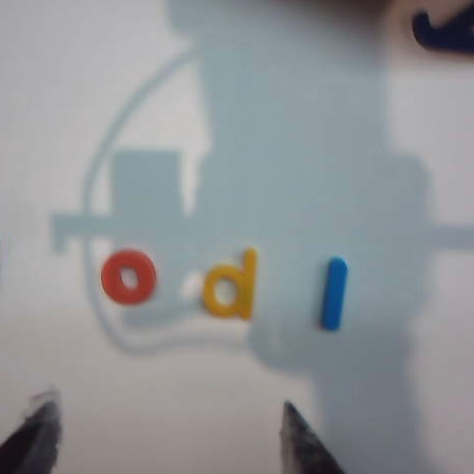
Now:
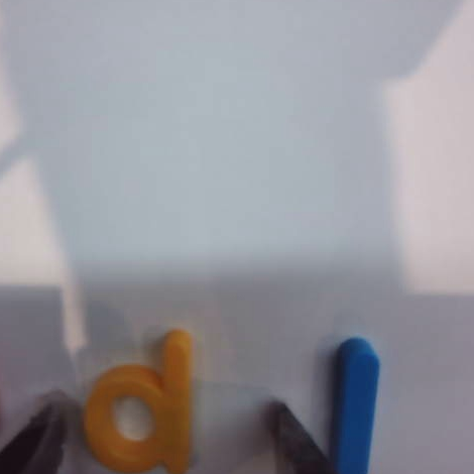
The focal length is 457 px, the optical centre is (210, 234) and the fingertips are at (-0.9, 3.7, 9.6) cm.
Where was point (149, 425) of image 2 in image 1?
[234, 295]
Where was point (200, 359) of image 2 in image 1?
[260, 264]
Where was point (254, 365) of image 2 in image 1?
[287, 268]
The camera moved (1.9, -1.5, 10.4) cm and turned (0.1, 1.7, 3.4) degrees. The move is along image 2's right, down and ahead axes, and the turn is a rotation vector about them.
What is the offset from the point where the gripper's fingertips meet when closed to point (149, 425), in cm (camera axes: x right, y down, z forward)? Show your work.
Same point in image 1: (234, 295)
Lens distortion: small
Corrected for the turn = (234, 295) rotated by (-0.1, -1.7, -3.4) degrees = (224, 295)
Shift in y = 295 - 425 = -130 px
Pixels from centre = 295 - 234 = 61 px
Depth = (focal length * move down - pixels from centre * move ahead) / shift = (457 * (-1.5) - 61 * 10.4) / (-130) = (-685.5 - 634.4) / (-130) = -1319.9 / (-130) = 10.2 cm
Right of the camera = (x - centre x) * depth / focal length = (149 - 210) * 10.2 / 457 = -1.4 cm
Down from the camera = (y - centre y) * depth / focal length = (425 - 234) * 10.2 / 457 = 4.3 cm
Offset = (right, down, depth) - fingertips = (-1.4, 4.3, 10.2) - (-0.9, 3.7, 9.6) = (-0.5, 0.6, 0.6) cm
Between the fingers? yes
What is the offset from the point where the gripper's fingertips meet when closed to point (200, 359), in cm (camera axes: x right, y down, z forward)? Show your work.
Same point in image 1: (260, 264)
Lens distortion: small
Corrected for the turn = (260, 264) rotated by (-0.1, -1.7, -3.4) degrees = (248, 262)
Shift in y = 262 - 359 = -97 px
Pixels from centre = 262 - 234 = 28 px
Depth = (focal length * move down - pixels from centre * move ahead) / shift = (457 * (-1.5) - 28 * 10.4) / (-97) = (-685.5 - 291.2) / (-97) = -976.7 / (-97) = 10.1 cm
Right of the camera = (x - centre x) * depth / focal length = (200 - 210) * 10.1 / 457 = -0.2 cm
Down from the camera = (y - centre y) * depth / focal length = (359 - 234) * 10.1 / 457 = 2.8 cm
Offset = (right, down, depth) - fingertips = (-0.2, 2.8, 10.1) - (-0.9, 3.7, 9.6) = (0.7, -0.9, 0.5) cm
Between the fingers? maybe
